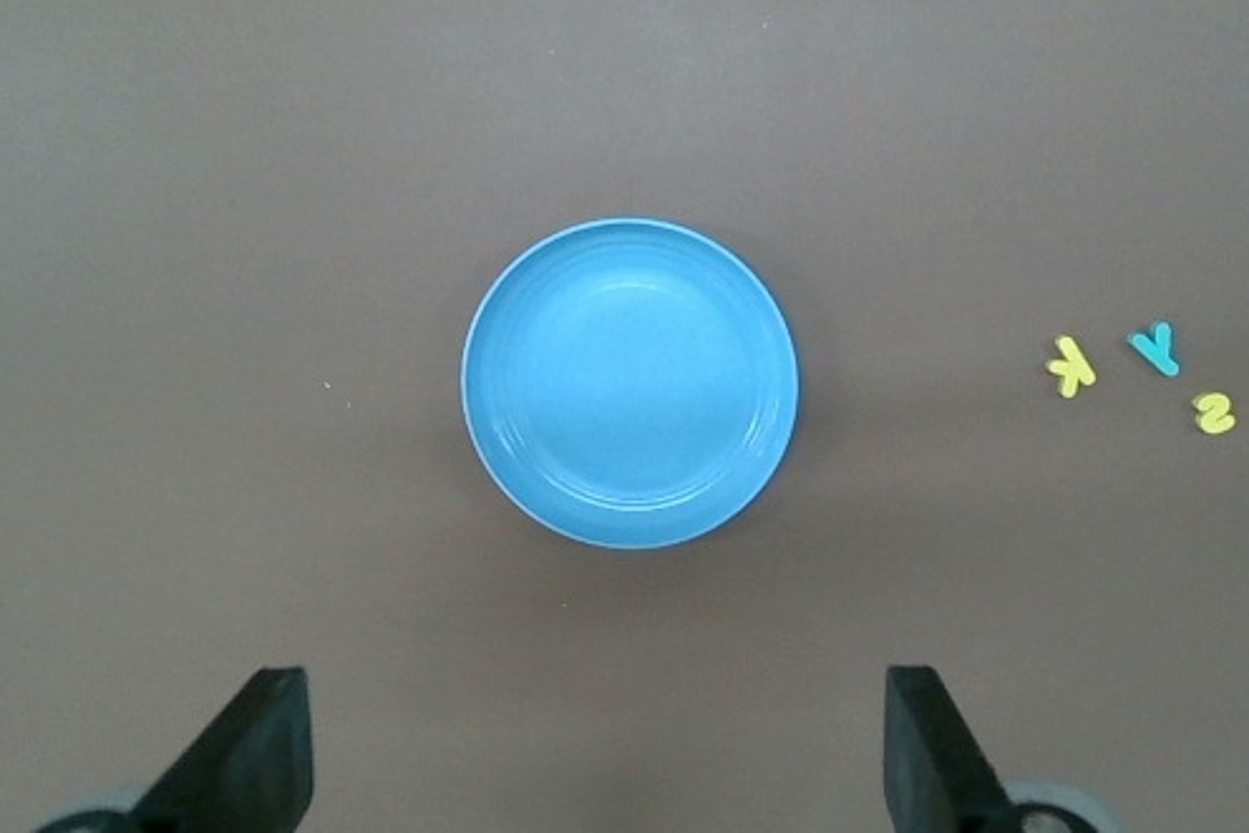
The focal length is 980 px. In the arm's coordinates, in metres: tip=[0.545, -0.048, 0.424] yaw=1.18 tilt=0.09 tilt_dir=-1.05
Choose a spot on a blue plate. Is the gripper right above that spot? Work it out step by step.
Blue plate: pixel (630, 353)
Where the gripper would land: (683, 312)
Offset right in the picture ≈ -0.032 m
Offset up in the picture ≈ -0.024 m
Picture right, in the arm's axes = (cos(yaw), sin(yaw)) = (cos(1.18), sin(1.18)) = (0.381, 0.925)
Picture up, in the arm's axes = (-sin(yaw), cos(yaw)) = (-0.925, 0.381)
Move = offset right * picture right + offset up * picture up = -0.032 * (0.381, 0.925) + (-0.024) * (-0.925, 0.381) = (0.010, -0.039) m
New position = tip + move = (0.545, -0.048) + (0.010, -0.039) = (0.555, -0.087) m
Length of the move = sqrt(0.010^2 + (-0.039)^2) = 0.040 m
Lined up (within 0.02 m)? 0.040 >= 0.02, so no
